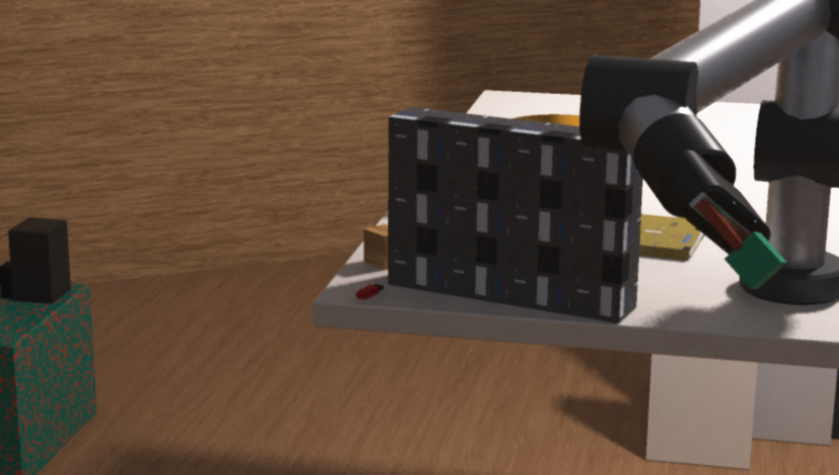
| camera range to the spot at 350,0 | 15 ft. |
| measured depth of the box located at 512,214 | 6 ft. |
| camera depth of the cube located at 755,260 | 4 ft. |
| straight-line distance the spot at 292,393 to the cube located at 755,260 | 8 ft. |
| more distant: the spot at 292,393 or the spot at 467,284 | The spot at 292,393. |
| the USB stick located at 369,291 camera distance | 6 ft. |
